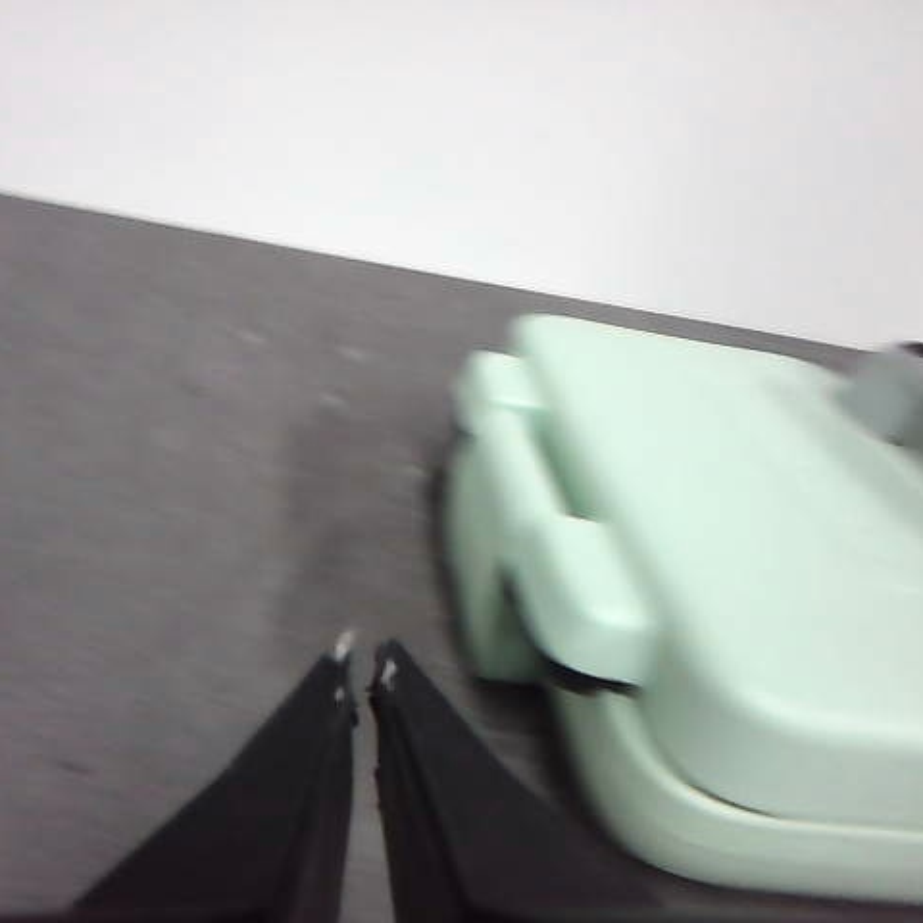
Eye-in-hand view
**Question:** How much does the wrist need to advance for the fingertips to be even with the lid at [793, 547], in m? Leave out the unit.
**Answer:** 0.135

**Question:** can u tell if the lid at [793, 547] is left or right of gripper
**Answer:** right

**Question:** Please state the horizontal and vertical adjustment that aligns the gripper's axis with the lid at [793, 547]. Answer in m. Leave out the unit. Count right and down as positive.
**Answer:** 0.129, 0.046

